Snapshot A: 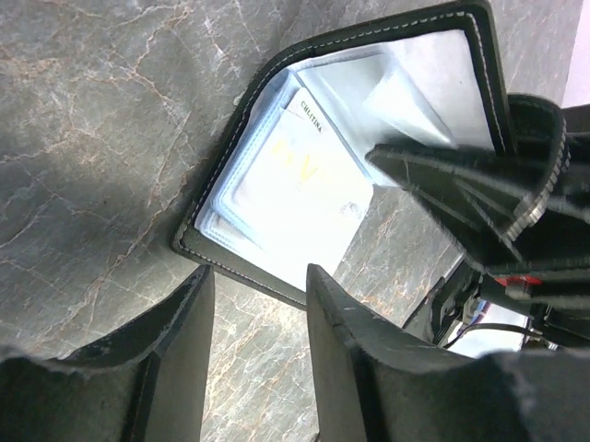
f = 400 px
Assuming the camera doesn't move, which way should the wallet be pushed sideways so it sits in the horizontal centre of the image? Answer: left
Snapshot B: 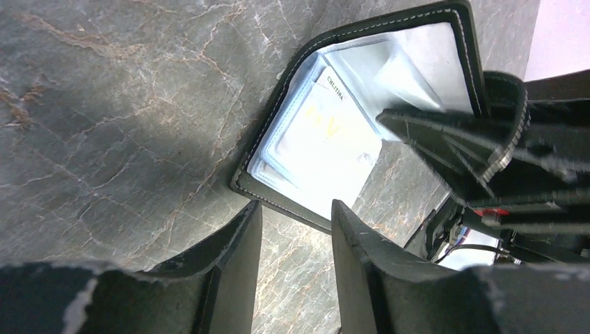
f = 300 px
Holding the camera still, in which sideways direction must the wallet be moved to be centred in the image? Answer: left
